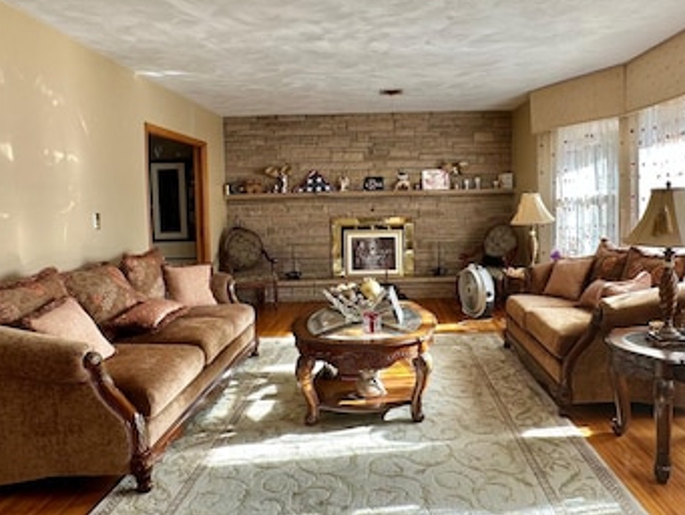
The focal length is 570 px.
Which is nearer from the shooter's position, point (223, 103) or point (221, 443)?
point (221, 443)

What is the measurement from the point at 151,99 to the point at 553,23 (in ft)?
11.8

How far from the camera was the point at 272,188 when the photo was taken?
748 centimetres

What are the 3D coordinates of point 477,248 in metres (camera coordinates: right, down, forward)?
(1.78, -0.13, 7.32)

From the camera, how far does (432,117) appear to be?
7233 millimetres

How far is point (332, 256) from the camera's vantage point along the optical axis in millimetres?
7476

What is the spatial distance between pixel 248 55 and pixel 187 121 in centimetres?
207

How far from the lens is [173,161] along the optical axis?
7814 millimetres

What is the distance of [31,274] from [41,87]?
1.15 meters

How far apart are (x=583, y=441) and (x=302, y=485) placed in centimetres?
150

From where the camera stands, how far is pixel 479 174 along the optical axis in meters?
7.30

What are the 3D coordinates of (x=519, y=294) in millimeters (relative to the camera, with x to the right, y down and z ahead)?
(1536, 309, 4820)

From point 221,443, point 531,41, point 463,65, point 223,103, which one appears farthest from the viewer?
point 223,103

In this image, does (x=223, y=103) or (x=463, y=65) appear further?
(x=223, y=103)

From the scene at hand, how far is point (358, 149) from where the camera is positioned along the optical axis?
7335 millimetres

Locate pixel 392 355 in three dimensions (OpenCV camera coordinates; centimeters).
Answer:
(30, 54, 326)

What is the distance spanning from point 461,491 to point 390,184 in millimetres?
5151

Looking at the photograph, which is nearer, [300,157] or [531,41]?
[531,41]

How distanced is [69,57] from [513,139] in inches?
203

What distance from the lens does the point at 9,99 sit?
11.0 ft

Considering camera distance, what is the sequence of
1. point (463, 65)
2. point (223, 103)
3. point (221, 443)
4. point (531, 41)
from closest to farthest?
point (221, 443) < point (531, 41) < point (463, 65) < point (223, 103)

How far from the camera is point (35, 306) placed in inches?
121

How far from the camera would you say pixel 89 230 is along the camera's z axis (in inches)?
168
